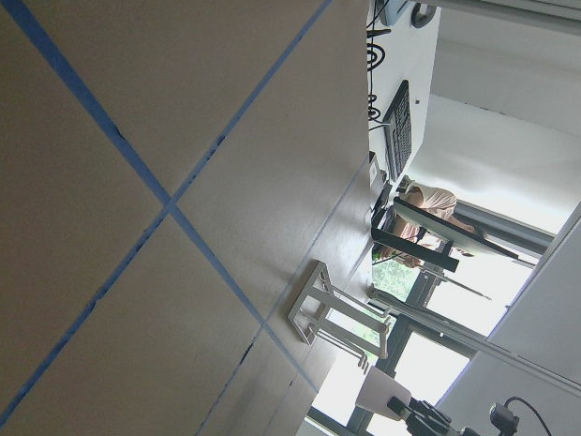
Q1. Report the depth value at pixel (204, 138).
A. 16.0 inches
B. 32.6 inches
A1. A

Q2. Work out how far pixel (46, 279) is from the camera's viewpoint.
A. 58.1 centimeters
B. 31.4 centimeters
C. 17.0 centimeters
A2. B

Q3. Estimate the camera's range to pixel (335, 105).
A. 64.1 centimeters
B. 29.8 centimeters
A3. A

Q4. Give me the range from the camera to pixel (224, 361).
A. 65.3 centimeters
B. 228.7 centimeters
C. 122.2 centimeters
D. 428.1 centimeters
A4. A

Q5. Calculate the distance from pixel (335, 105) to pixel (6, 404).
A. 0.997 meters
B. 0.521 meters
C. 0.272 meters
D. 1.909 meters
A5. B

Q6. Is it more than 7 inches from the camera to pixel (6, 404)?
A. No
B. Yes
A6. B

